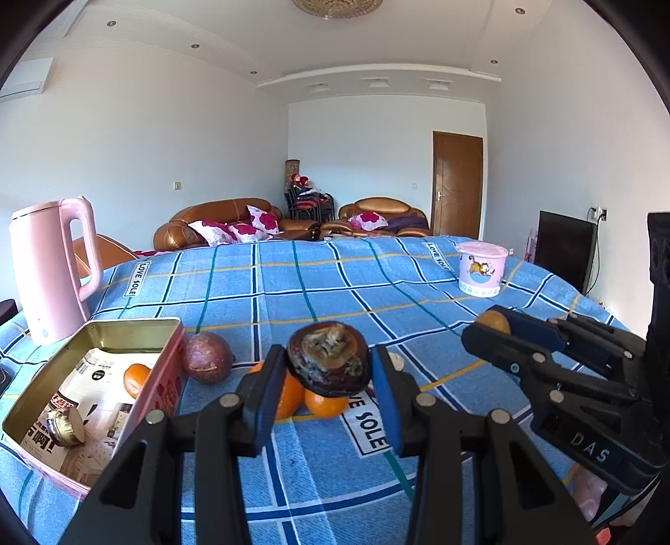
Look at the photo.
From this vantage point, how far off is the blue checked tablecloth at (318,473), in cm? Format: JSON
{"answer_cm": 13}
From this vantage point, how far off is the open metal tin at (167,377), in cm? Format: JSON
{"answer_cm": 17}
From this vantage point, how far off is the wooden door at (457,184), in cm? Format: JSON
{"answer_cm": 365}
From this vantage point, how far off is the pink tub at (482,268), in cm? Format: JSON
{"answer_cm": 39}
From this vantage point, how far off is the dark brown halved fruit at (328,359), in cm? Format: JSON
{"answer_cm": 11}
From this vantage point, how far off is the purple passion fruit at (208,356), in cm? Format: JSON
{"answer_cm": 20}
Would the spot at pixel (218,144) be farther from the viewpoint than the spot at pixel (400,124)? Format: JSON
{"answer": false}
